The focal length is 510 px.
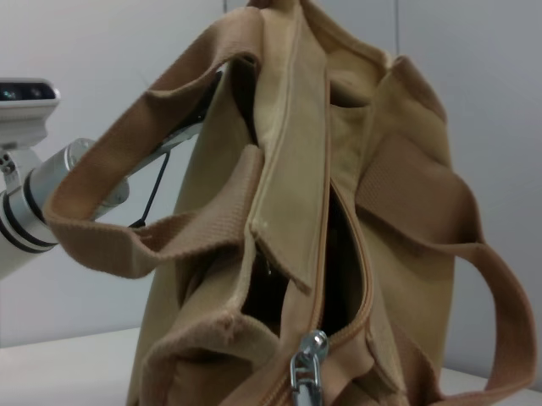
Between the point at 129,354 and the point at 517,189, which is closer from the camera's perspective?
the point at 517,189

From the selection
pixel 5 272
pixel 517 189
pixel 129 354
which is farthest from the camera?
pixel 129 354

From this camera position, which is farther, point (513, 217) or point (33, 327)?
point (33, 327)

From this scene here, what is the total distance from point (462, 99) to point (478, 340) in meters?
0.305

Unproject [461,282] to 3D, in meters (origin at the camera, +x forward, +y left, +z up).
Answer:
(0.673, -0.240, -0.103)

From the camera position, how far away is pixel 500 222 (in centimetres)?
60.0

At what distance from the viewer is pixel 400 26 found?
70.1 cm

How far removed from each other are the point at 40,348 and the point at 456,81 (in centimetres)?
68.8

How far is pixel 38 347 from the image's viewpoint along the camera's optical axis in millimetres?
769

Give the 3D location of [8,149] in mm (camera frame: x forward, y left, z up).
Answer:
(369, 191, 39)

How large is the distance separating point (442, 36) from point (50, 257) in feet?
2.104

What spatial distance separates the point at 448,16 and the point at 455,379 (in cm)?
45.6

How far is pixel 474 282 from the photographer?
0.658 m

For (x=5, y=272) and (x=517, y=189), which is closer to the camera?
(x=5, y=272)

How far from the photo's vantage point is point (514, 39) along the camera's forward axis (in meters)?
0.584

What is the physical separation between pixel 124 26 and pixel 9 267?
1.917 ft

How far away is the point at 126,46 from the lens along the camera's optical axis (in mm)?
854

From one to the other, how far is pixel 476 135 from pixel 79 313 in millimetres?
640

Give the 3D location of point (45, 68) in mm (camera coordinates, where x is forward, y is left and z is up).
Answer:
(776, 347, 204)

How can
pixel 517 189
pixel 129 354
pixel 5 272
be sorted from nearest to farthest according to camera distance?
1. pixel 5 272
2. pixel 517 189
3. pixel 129 354

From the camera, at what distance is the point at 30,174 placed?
360 millimetres

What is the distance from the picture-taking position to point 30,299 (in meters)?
0.774

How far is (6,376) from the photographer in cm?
65.2
